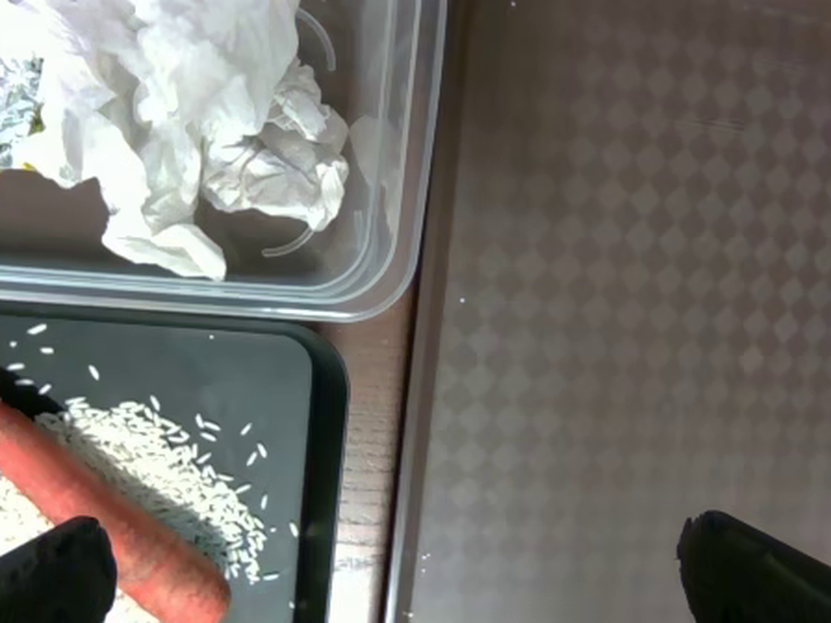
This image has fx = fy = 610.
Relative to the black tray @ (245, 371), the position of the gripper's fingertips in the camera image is lower.
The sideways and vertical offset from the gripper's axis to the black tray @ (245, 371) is 2.4in left and 2.0in down.
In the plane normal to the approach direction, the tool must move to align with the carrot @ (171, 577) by 3.2in left and 4.3in down.
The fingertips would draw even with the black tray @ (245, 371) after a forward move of 5.7in.
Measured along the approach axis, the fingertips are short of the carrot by 3.6in.
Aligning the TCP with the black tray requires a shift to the left.
